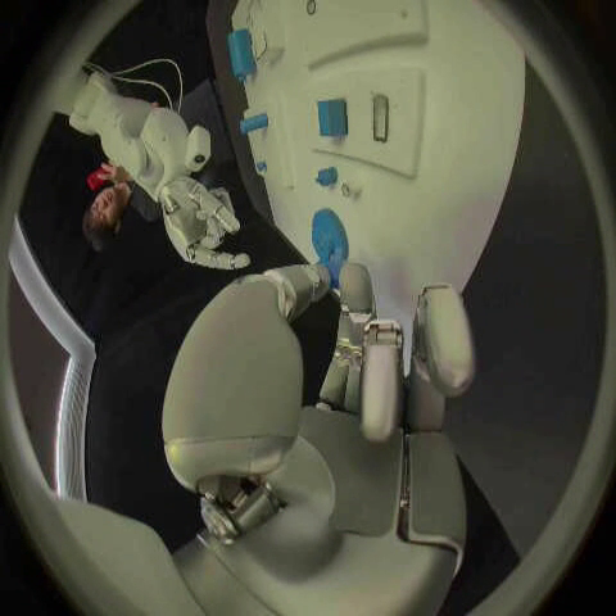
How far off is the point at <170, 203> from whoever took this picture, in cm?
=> approximately 18.3 centimeters
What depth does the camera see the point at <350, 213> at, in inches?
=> approximately 6.0 inches
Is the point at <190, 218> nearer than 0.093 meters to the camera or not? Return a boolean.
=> false
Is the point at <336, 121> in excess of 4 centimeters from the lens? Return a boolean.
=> true
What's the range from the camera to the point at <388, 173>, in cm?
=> approximately 10.1 centimeters
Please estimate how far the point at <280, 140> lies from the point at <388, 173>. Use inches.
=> approximately 6.2 inches
